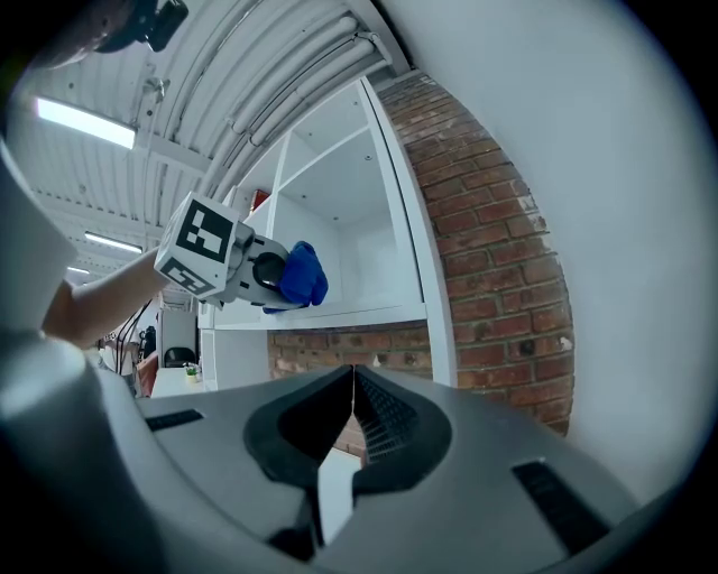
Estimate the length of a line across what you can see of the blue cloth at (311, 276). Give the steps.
True size ≈ 6.3 cm
Edges: (285, 268), (327, 281)
Apparent size = √((327 - 285)² + (281 - 268)²) = 44 px
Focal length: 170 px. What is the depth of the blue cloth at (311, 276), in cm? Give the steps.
Distance from the camera = focal length · true size / apparent size = 170 · 6.3 / 44 = 24.3 cm
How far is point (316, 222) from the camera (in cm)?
46.9
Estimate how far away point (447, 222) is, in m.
0.430
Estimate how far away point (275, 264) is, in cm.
23.5
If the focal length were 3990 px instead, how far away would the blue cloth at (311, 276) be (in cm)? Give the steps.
Distance from the camera = focal length · true size / apparent size = 3990 · 6.3 / 44 = 571.3 cm
